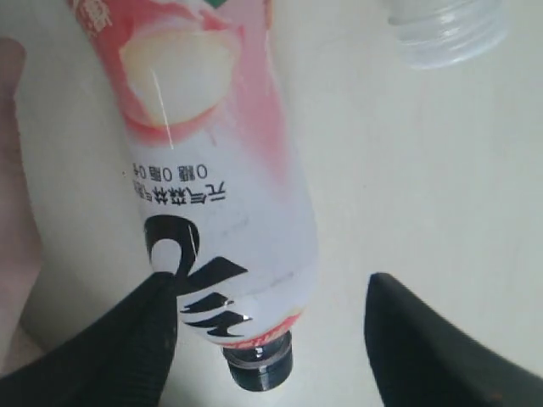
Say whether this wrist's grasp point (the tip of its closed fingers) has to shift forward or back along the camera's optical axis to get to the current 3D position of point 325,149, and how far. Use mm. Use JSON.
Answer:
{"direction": "forward", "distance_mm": 75}

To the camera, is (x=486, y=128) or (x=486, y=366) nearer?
(x=486, y=366)

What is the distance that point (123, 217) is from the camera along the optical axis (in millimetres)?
184

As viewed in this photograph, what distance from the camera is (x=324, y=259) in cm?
21.7

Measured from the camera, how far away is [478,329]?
0.858 ft

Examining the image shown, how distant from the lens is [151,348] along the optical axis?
0.097m

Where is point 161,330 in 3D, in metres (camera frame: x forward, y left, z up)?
(0.104, 0.027, -0.035)

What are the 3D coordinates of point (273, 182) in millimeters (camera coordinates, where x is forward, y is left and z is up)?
(131, -1, 1)

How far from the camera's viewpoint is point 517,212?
23.6cm

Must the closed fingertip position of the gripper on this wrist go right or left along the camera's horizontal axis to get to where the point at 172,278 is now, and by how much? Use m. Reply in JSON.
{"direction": "left", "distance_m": 0.026}

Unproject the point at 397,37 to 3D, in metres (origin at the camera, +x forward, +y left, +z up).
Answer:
(0.180, -0.054, 0.064)

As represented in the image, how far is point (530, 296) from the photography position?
0.262 meters

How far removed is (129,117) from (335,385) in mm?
205

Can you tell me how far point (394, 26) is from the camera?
179 millimetres

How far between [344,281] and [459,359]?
0.151 meters

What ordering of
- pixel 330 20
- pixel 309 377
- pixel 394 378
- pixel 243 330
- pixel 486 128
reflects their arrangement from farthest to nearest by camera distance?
1. pixel 309 377
2. pixel 486 128
3. pixel 330 20
4. pixel 243 330
5. pixel 394 378

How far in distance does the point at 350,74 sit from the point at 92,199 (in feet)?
0.408

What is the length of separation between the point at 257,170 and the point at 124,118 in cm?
4.1

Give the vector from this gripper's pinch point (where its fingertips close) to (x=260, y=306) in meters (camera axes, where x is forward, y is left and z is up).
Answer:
(0.017, 0.002, -0.007)

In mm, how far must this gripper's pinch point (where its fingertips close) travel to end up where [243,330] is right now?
28

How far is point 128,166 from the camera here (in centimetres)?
17.7

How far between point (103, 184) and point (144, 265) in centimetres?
4.3

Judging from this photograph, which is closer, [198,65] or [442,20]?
[198,65]

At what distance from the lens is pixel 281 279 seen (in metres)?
0.138

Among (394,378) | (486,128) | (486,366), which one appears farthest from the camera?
(486,128)

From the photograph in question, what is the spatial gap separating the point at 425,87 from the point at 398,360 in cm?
14.0

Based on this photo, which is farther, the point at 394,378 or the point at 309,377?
the point at 309,377
